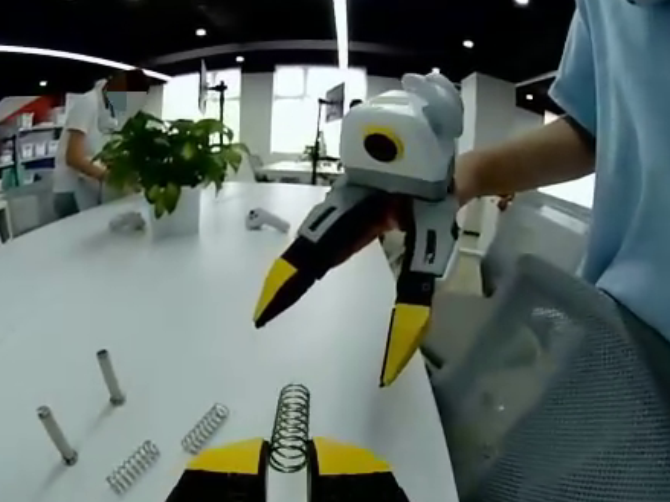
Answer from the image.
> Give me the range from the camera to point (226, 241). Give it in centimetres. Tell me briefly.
Along the camera's viewing axis, point (226, 241) is 72.5cm out.
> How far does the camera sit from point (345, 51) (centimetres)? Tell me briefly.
Point (345, 51) appears at a camera distance of 415.9cm.
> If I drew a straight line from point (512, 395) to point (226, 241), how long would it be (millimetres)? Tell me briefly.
distance from point (512, 395) to point (226, 241) is roughly 659mm
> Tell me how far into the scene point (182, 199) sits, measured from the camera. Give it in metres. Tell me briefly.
The camera is separated from point (182, 199) by 0.727m.
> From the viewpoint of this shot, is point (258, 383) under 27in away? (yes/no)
yes
